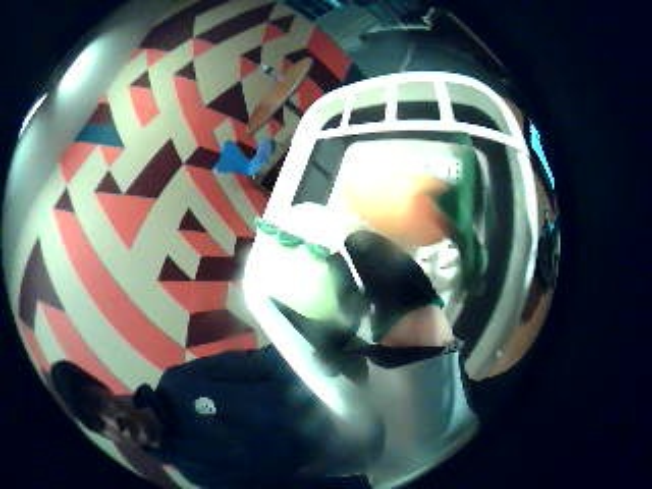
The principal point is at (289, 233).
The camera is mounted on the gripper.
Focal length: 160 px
Q: Which one's nearer, point (208, 261) or point (161, 280)? Tell me briefly.
A: Point (161, 280), I think.
Q: Give an estimate of the distance between point (208, 261) and point (202, 174). Report lengths in cm. Tell me briefly.
A: roughly 96.4 centimeters
Q: What distance separates point (204, 322) from the camera, in cm? Tell me briefly.
A: Looks like 96.1 centimeters.
Q: Which has the larger distance to the camera, point (184, 251) or point (202, 174)? Answer in a sentence.
A: Point (202, 174) is the more distant one.
Q: Where along the depth axis is point (164, 151), counting from the camera, in cm? Answer in a sentence.
A: I'd say 119.8 centimeters.
